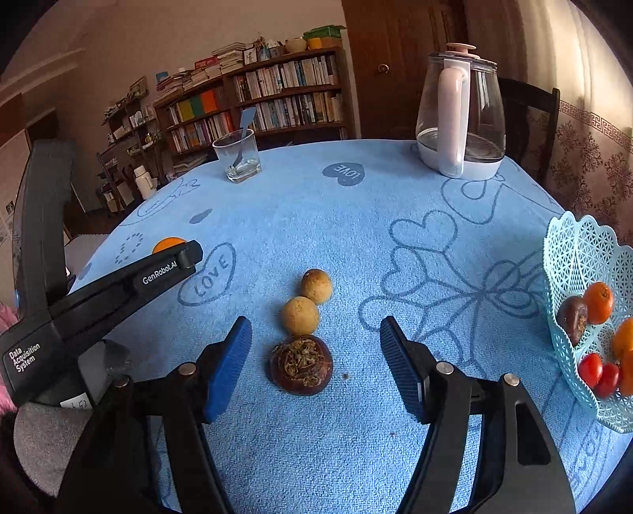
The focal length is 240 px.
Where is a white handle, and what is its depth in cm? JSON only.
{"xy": [453, 91], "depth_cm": 18.5}
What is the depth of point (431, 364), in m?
0.075
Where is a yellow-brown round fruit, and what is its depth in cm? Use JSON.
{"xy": [300, 314], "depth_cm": 15.9}
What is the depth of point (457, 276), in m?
0.180
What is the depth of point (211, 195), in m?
0.359
